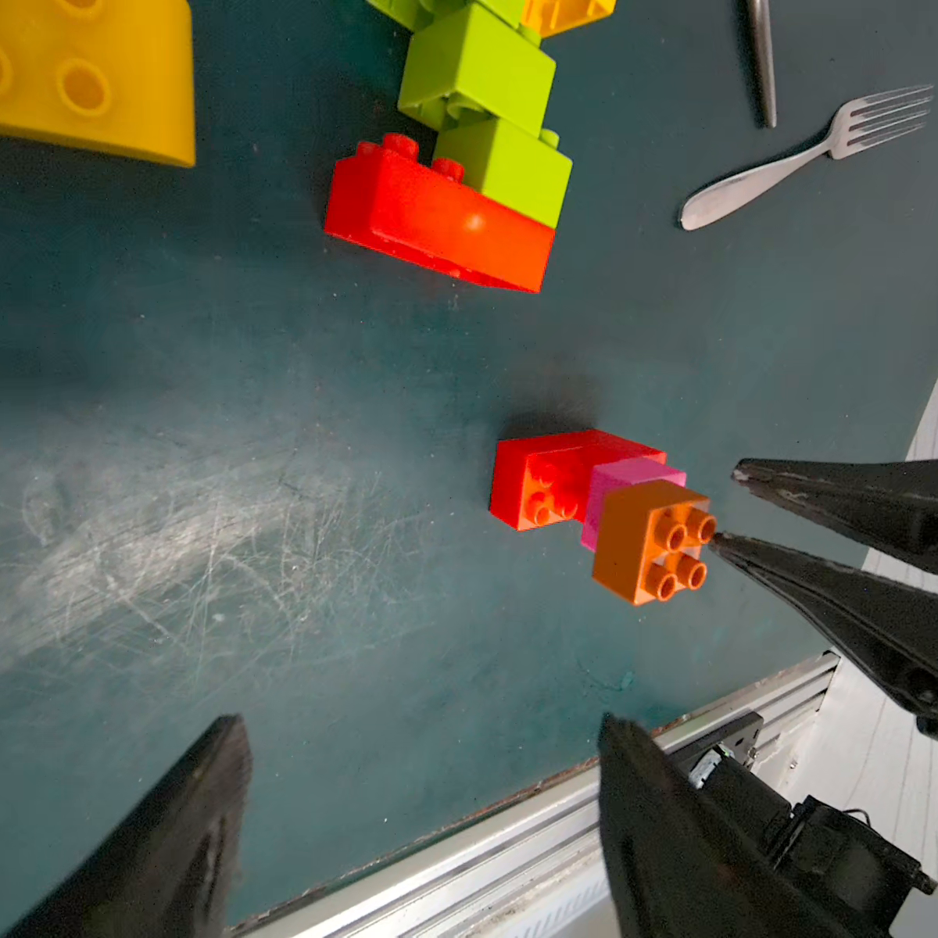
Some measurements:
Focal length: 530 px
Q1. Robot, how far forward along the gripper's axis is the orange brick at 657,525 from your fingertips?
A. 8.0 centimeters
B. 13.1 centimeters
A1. A

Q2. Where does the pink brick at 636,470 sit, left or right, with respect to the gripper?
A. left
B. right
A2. B

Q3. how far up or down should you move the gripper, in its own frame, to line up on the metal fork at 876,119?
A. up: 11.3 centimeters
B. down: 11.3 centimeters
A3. A

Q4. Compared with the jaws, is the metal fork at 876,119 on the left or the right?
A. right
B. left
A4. A

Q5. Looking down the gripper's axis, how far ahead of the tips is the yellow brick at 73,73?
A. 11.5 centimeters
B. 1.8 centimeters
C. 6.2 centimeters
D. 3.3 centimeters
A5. C

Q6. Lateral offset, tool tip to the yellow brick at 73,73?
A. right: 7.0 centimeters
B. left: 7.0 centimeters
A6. B

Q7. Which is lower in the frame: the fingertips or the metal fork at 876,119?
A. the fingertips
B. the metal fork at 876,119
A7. A

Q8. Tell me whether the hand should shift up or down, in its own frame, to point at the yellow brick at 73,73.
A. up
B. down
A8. A

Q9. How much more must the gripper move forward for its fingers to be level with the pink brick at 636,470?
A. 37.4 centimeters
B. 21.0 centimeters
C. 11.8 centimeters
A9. C

